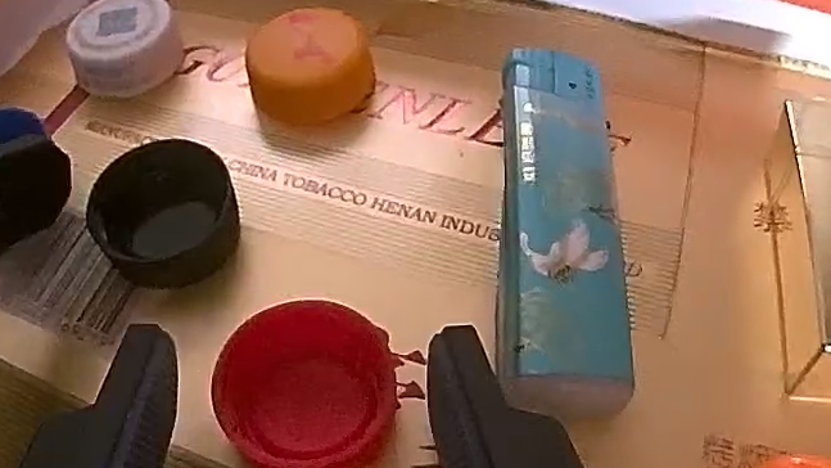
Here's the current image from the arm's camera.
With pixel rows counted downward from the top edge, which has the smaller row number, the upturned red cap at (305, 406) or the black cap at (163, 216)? the black cap
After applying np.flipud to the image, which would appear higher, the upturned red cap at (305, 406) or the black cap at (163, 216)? the upturned red cap
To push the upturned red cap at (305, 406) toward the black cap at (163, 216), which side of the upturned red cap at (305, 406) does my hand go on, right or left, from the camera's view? right
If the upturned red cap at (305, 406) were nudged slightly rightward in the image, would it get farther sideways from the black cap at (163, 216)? yes
